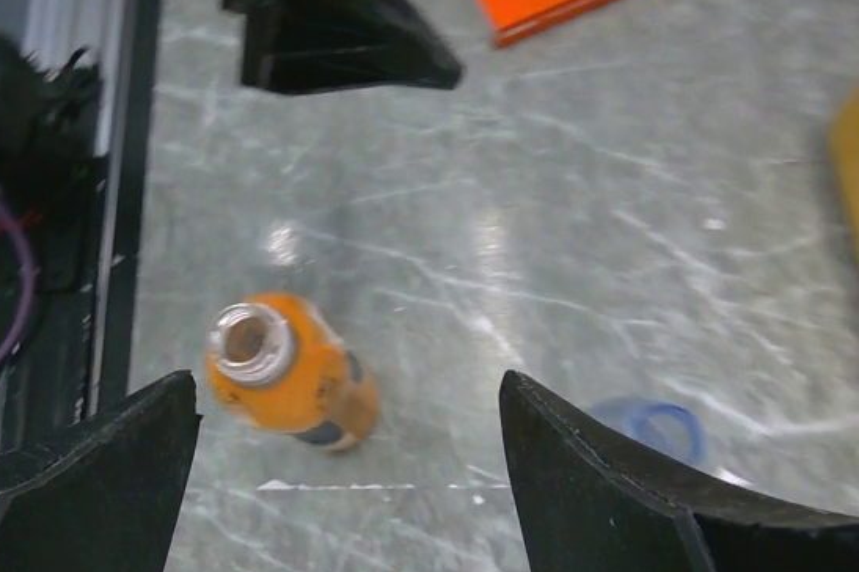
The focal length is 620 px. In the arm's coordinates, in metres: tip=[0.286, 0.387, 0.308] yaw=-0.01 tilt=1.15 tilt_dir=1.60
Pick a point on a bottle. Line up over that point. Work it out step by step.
Bottle: pixel (281, 370)
Spot straight below the gripper: (403, 450)
Gap right in the picture ≈ -0.038 m
Gap up in the picture ≈ 0.021 m
Picture right, in the arm's axes = (cos(yaw), sin(yaw)) = (cos(-0.01), sin(-0.01)) = (1.000, -0.010)
Picture up, in the arm's axes = (-sin(yaw), cos(yaw)) = (0.010, 1.000)
Move = gap right × picture right + gap up × picture up = -0.038 × (1.000, -0.010) + 0.021 × (0.010, 1.000) = (-0.038, 0.021) m
Goal = tip + move = (0.286, 0.387) + (-0.038, 0.021) = (0.248, 0.408) m
Distance to move = √((-0.038)² + 0.021²) = 0.043 m
Already lined up (within 0.02 m)? 0.043 ≥ 0.02, so no
